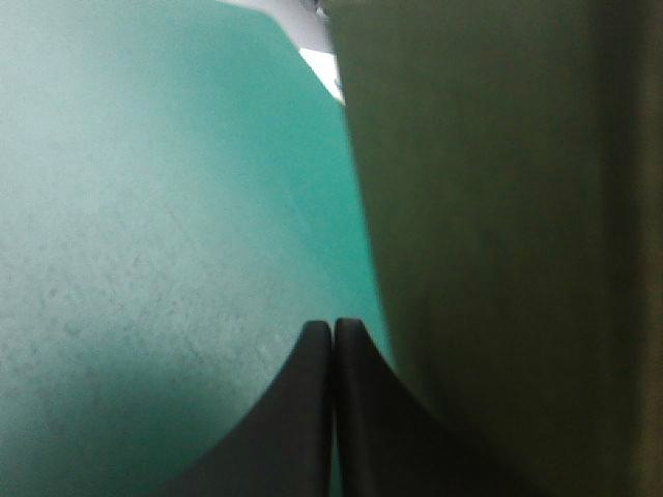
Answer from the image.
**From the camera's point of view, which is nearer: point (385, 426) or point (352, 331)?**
point (385, 426)

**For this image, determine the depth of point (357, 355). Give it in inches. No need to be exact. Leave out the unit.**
4

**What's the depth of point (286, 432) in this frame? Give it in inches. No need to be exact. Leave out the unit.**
3

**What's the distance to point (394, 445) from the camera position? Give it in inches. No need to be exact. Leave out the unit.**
3

